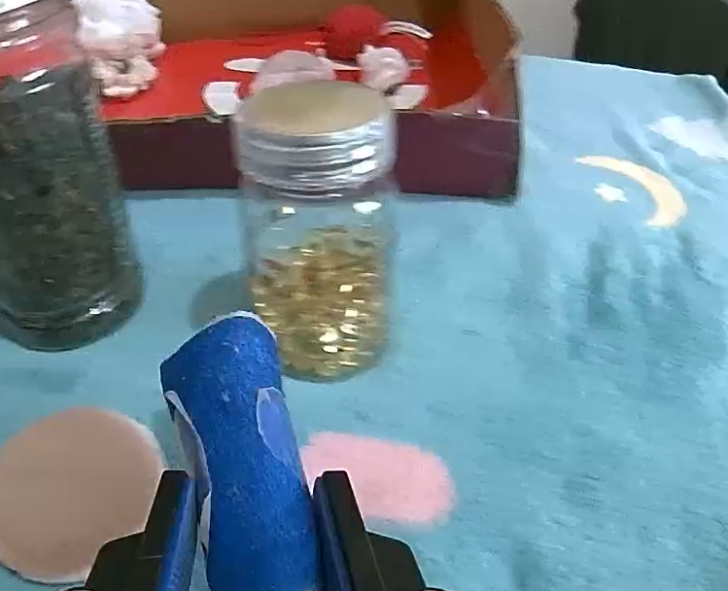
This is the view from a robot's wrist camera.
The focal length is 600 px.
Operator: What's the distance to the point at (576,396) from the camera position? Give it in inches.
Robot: 6.7in
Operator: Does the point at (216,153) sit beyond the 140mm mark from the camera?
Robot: Yes
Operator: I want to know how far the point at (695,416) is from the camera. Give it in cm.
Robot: 16.4cm
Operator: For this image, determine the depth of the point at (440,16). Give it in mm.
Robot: 432mm
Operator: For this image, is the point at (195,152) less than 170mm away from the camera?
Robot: No
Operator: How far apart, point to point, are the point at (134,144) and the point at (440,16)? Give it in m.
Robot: 0.294m
